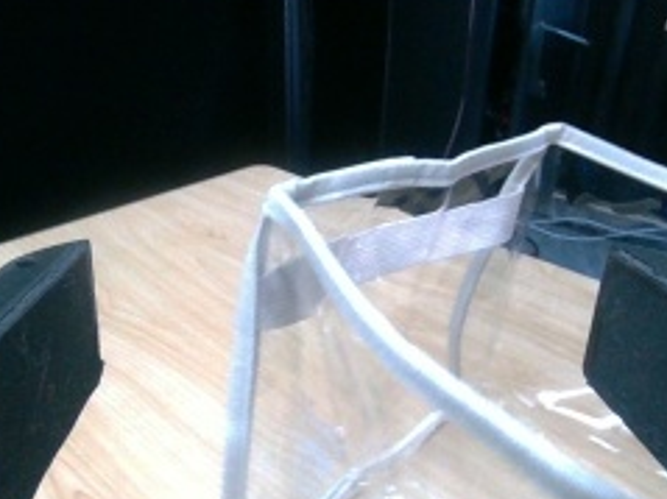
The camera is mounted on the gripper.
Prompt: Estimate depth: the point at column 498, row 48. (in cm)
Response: 163.5 centimeters

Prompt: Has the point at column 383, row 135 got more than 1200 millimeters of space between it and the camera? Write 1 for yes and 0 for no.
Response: 1

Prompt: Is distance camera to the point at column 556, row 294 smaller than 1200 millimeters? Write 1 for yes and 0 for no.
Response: 1

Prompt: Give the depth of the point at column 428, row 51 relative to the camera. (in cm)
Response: 165.0 centimeters

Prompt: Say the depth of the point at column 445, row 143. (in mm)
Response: 1704 millimeters

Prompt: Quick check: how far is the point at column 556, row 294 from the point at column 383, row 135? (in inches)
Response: 52.3 inches

